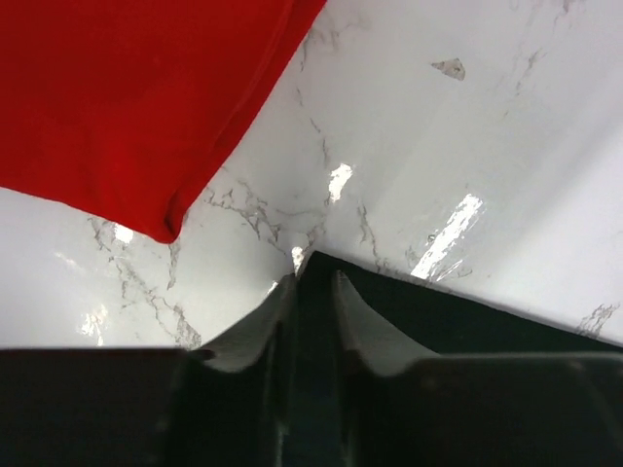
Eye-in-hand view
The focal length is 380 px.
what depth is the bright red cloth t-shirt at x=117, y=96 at The distance from the camera to the bright red cloth t-shirt at x=117, y=96 is 9.1 centimeters.
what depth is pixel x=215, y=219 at The distance from the camera to pixel x=215, y=219 is 13.4 centimeters.
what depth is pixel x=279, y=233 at The distance from the camera to pixel x=279, y=233 is 14.0 centimeters.
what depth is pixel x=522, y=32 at The distance from the camera to pixel x=522, y=32 is 11.7 centimeters.
